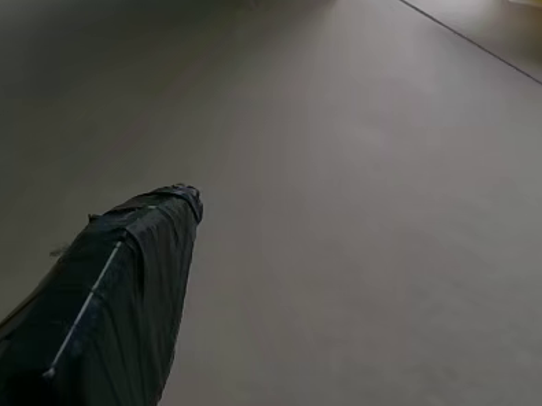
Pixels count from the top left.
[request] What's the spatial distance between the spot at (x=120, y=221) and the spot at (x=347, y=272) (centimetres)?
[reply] approximately 12.0 centimeters
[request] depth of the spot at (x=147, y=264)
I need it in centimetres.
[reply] approximately 7.8 centimeters
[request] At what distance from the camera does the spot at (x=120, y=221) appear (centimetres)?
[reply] approximately 7.9 centimeters
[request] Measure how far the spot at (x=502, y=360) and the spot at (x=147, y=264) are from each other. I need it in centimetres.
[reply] approximately 12.7 centimeters
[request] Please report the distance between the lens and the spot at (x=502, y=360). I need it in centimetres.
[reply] approximately 16.1 centimeters
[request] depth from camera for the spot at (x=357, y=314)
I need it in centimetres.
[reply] approximately 17.6 centimeters
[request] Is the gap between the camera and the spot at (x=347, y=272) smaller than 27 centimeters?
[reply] yes
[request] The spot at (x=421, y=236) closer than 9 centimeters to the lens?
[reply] no
